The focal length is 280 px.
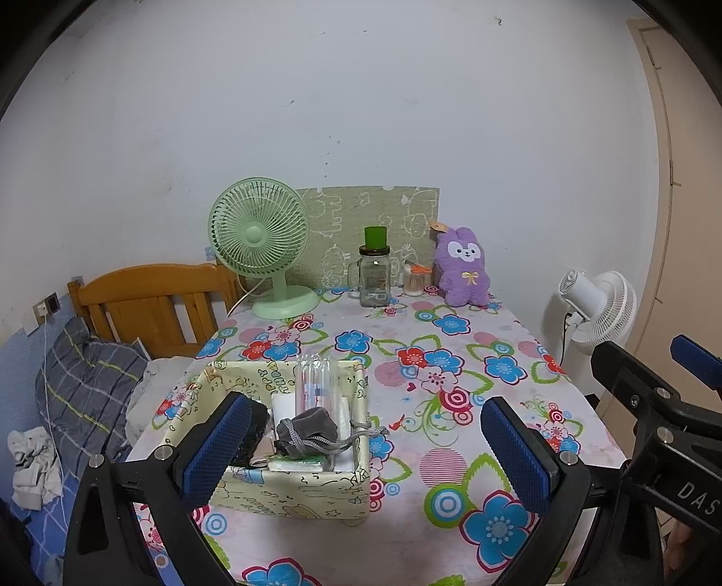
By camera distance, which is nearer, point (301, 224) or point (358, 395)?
point (358, 395)

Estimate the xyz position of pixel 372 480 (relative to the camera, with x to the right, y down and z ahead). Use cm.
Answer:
(1.0, 18.6, 27.3)

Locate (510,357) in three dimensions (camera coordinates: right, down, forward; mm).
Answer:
(276, 79, 468)

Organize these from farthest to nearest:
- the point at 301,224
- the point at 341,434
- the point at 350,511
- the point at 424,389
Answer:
the point at 301,224 → the point at 424,389 → the point at 341,434 → the point at 350,511

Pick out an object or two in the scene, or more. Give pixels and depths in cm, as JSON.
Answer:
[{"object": "tablecloth", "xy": [451, 361], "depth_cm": 47.0}, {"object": "yellow cartoon-print fabric bin", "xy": [289, 489], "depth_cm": 19.0}, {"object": "grey drawstring pouch", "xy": [312, 434], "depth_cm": 22.5}]

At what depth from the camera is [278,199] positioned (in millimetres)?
483

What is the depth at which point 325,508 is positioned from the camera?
0.686 feet

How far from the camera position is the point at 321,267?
0.78 metres

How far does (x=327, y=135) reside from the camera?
610 millimetres

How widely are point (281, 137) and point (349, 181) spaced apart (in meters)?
0.23

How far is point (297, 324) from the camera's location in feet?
1.98

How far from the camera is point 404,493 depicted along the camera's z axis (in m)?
0.26

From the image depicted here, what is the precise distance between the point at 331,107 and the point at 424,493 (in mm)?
818

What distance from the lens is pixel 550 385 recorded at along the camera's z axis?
384 millimetres

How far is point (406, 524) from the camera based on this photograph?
221 mm

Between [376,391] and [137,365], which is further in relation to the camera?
[137,365]

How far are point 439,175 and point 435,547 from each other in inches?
30.61

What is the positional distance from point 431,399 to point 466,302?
35.3 cm
